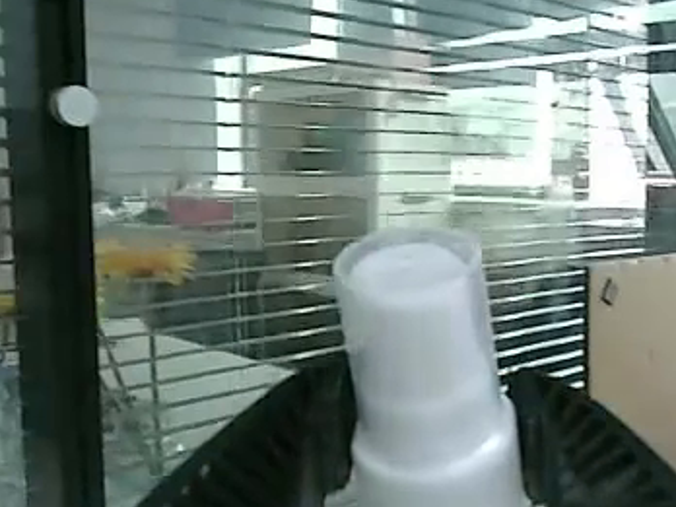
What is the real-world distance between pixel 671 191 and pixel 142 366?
80.0cm

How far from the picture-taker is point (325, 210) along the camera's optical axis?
819mm

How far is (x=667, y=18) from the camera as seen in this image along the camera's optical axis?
1.14 meters

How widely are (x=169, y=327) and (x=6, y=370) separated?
0.406ft

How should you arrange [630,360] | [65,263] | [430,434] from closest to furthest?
[430,434]
[65,263]
[630,360]

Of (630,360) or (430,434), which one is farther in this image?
(630,360)

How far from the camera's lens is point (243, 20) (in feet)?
2.44

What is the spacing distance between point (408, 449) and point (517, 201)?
902mm

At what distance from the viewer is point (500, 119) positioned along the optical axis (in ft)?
3.13

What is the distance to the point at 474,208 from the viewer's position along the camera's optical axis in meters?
0.95

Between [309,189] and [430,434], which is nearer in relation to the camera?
[430,434]

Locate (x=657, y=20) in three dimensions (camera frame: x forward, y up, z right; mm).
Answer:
(1127, 314, 426)

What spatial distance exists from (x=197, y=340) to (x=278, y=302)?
0.268 feet

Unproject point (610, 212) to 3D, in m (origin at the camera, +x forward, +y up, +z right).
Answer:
(1.108, 0.053, 0.355)

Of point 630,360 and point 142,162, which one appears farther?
point 630,360

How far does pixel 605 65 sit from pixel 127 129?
63.1cm

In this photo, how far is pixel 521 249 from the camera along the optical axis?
99.6 centimetres

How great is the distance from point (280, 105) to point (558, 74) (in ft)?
1.30

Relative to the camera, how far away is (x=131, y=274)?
713 mm

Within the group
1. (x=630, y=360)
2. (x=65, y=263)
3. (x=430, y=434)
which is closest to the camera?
(x=430, y=434)

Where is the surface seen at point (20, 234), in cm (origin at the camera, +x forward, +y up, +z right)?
(65.2, 1.4, -21.8)

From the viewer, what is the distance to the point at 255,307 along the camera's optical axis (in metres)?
0.78

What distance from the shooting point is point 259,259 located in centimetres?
78.2
